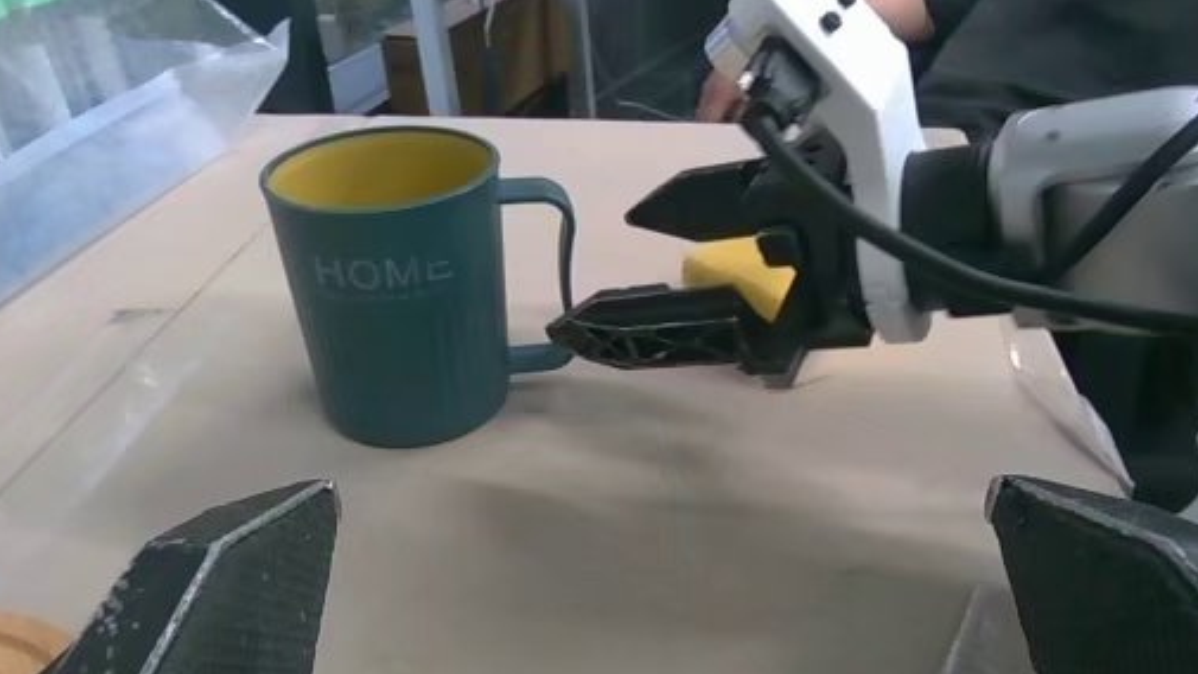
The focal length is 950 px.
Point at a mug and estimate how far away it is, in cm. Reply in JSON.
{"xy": [404, 285], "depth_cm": 30.0}
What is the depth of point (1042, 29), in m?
0.879
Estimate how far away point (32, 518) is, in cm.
32.3
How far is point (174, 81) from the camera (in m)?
0.524
